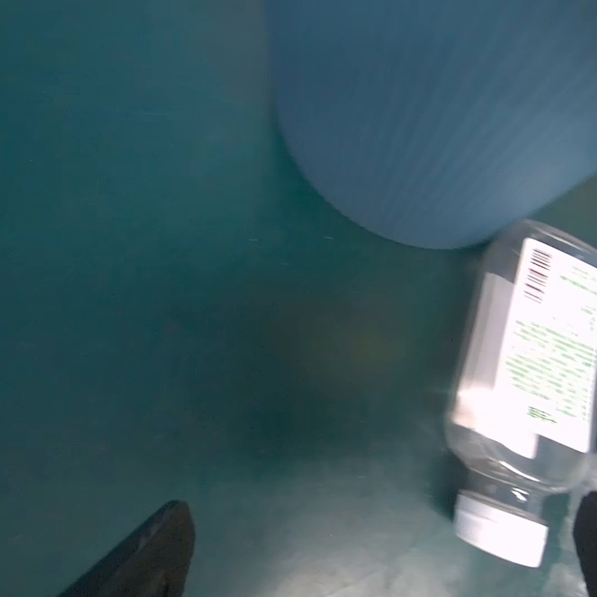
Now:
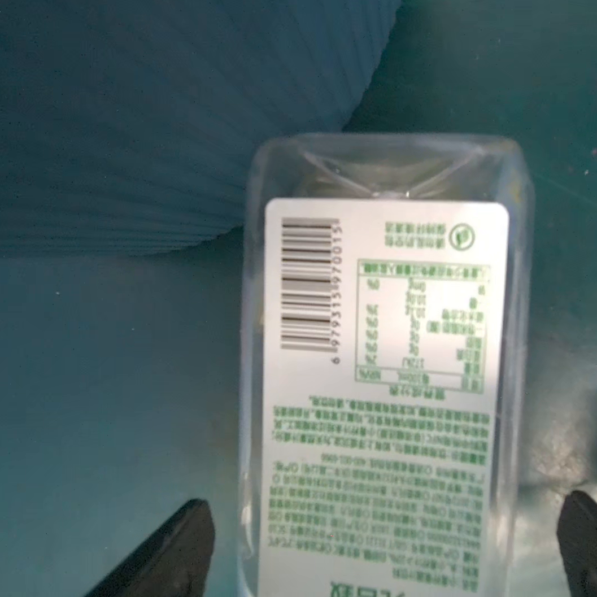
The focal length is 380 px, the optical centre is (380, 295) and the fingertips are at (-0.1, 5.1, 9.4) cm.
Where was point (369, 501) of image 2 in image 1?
[545, 373]
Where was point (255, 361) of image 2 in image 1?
[508, 298]
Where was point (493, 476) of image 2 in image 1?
[595, 374]
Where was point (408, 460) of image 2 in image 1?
[563, 360]
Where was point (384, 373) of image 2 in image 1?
[559, 320]
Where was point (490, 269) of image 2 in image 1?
out of view
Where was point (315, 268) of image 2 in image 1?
[541, 269]
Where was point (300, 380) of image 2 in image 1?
[527, 312]
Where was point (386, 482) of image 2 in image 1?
[552, 367]
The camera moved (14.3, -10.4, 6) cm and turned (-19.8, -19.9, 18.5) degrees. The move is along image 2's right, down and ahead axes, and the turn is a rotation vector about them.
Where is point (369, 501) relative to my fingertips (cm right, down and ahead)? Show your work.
Match in image 1: (545, 373)
Lens distortion: small
Corrected for the turn = (545, 373) rotated by (19.8, 19.9, -18.5) degrees = (741, 145)
Shift in x = 741 - 369 = 372 px
Pixels from centre = 741 - 380 = 361 px
Depth = (focal length * move right - pixels from centre * move ahead) / shift = (380 * 14.3 - 361 * 6) / 372 = (5434 - 2166) / 372 = 3268 / 372 = 8.8 cm
Right of the camera ≈ -0.2 cm
Down from the camera ≈ 4.4 cm
From the fingertips = (right, down, depth) - fingertips = (-0.2, 4.4, 8.8) - (-0.1, 5.1, 9.4) = (-0.1, -0.7, -0.6) cm
Between the fingers? yes
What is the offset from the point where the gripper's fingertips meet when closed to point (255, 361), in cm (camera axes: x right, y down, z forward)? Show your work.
Match in image 1: (508, 298)
Lens distortion: small
Corrected for the turn = (508, 298) rotated by (19.8, 19.9, -18.5) degrees = (669, 66)
Shift in x = 669 - 255 = 414 px
Pixels from centre = 669 - 380 = 289 px
Depth = (focal length * move right - pixels from centre * move ahead) / shift = (380 * 14.3 - 289 * 6) / 414 = (5434 - 1734) / 414 = 3700 / 414 = 8.9 cm
Right of the camera ≈ -2.9 cm
Down from the camera ≈ 1.4 cm
From the fingertips = (right, down, depth) - fingertips = (-2.9, 1.4, 8.9) - (-0.1, 5.1, 9.4) = (-2.8, -3.7, -0.5) cm
Between the fingers? no
